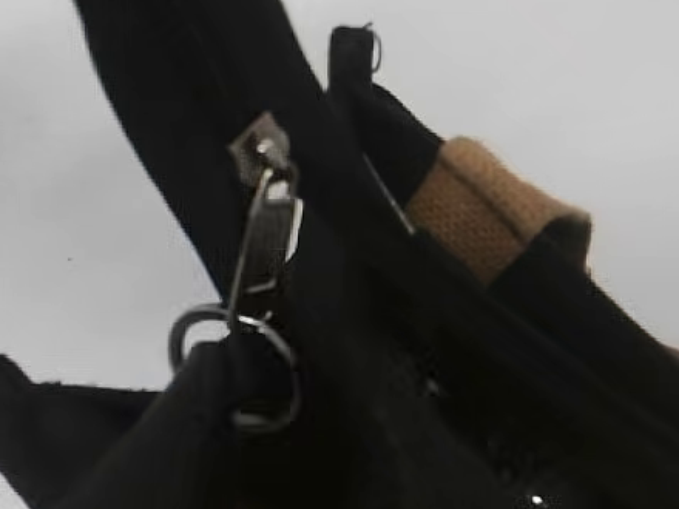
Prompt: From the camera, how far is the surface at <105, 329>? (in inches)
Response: 12.9

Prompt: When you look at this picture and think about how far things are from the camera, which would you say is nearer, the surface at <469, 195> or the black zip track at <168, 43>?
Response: black zip track at <168, 43>

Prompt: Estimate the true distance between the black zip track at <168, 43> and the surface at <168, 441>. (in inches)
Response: 1.8

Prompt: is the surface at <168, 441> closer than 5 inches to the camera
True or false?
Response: true

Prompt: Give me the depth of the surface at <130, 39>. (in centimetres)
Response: 8.9

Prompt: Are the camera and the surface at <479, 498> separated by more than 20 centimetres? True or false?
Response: false

